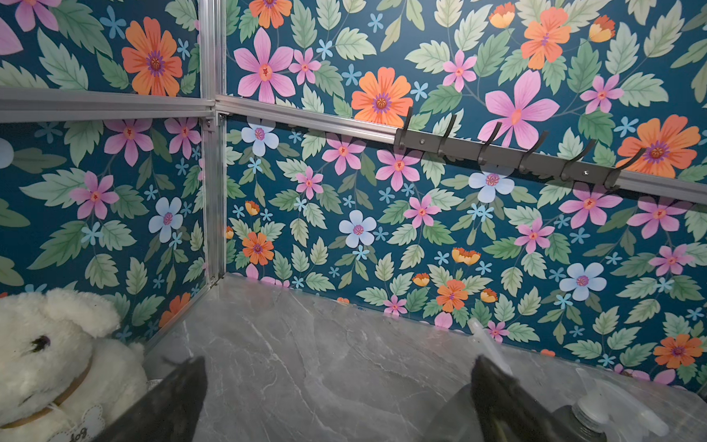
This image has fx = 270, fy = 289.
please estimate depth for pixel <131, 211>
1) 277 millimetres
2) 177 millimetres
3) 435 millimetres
3)
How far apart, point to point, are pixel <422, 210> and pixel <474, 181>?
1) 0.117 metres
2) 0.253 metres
1)
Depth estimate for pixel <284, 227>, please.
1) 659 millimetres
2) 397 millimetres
1)
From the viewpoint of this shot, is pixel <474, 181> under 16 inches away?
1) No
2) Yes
1)
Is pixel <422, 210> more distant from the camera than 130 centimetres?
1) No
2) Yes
1)
